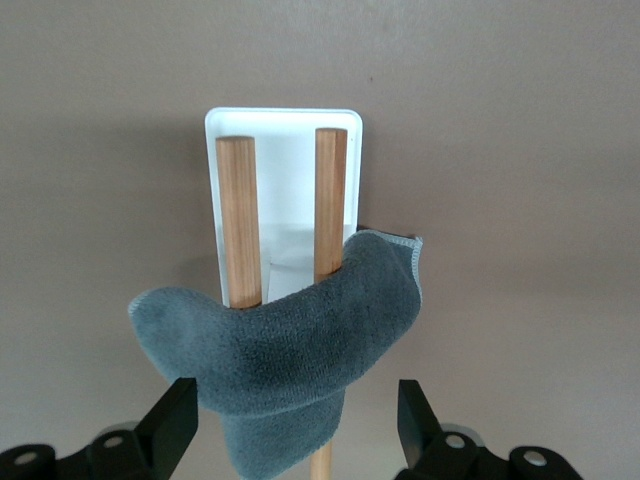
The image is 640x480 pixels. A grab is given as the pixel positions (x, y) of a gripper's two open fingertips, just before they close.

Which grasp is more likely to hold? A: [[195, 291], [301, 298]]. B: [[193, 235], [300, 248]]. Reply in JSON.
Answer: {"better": "B", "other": "finger_hits_object"}

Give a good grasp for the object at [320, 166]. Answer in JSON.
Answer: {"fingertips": [[192, 253], [304, 249]]}

